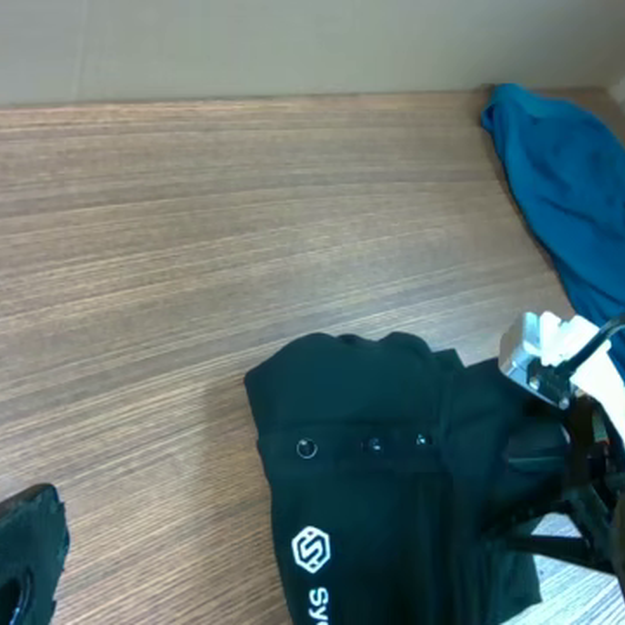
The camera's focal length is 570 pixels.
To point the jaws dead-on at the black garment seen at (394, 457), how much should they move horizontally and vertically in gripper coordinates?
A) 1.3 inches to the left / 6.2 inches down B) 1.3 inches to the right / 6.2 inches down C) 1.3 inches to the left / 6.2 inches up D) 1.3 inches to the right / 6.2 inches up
B) 1.3 inches to the right / 6.2 inches down
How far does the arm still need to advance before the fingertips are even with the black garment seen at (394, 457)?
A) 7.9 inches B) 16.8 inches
A) 7.9 inches
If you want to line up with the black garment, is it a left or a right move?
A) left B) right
B) right
